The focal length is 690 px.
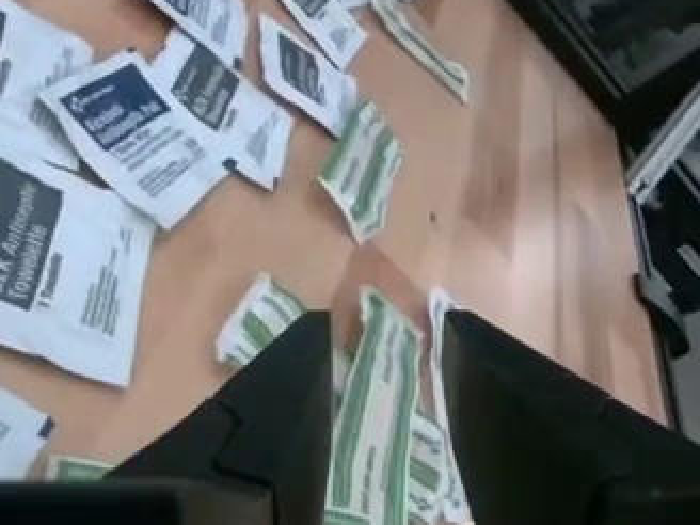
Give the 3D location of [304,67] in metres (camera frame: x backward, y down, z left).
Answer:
(-0.291, -0.083, 0.020)

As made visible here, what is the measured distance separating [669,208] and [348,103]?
1.675 feet

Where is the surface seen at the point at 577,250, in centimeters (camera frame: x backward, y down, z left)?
(-43.0, -0.8, -14.0)

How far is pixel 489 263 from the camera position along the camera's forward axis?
33.2cm

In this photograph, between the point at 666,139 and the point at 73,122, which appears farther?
the point at 666,139

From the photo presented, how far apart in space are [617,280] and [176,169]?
34.2 cm

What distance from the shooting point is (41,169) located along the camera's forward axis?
170 mm

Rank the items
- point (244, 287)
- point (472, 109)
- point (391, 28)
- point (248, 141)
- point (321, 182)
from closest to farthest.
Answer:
point (244, 287) < point (248, 141) < point (321, 182) < point (391, 28) < point (472, 109)

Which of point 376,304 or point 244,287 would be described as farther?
point 376,304

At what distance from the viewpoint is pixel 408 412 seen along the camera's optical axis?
0.762ft

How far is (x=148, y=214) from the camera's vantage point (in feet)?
0.62

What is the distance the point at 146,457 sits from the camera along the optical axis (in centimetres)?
6.3

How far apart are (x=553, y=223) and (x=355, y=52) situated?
0.552 ft

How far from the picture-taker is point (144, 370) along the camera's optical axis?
166 mm

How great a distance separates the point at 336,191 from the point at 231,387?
18.8 centimetres

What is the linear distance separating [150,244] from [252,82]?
0.324ft

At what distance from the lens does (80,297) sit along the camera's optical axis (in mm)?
162

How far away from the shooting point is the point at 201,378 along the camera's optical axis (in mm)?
178

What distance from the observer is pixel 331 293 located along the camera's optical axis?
0.767 feet

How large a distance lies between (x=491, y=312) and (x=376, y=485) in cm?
12.5

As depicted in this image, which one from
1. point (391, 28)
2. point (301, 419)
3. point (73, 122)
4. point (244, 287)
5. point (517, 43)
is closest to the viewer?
point (301, 419)

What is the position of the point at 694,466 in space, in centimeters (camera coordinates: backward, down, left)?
(-6.2, 1.8, -3.0)

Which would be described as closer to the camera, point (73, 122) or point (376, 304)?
point (73, 122)
